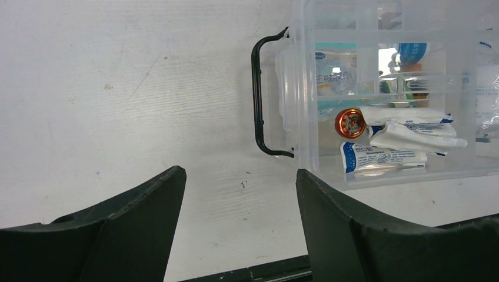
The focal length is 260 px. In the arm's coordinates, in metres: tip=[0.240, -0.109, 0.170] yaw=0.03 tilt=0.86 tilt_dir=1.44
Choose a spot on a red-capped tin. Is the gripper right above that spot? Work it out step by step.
Red-capped tin: at (349, 121)
Going straight down, the gripper lands at: (220, 152)
Offset right in the image ≈ 0.099 m
Offset up in the image ≈ 0.034 m
Image right, in the arm's axes = (cos(yaw), sin(yaw)) = (cos(0.03), sin(0.03)) = (1.000, 0.030)
Image up, in the arm's axes = (-sin(yaw), cos(yaw)) = (-0.030, 1.000)
Move = offset right × image right + offset up × image up = 0.099 × (1.000, 0.030) + 0.034 × (-0.030, 1.000) = (0.098, 0.037) m
Goal = tip + move = (0.240, -0.109) + (0.098, 0.037) = (0.338, -0.072) m
Distance to move = √(0.098² + 0.037²) = 0.105 m
Lined up (within 0.02 m)? 0.105 ≥ 0.02, so no
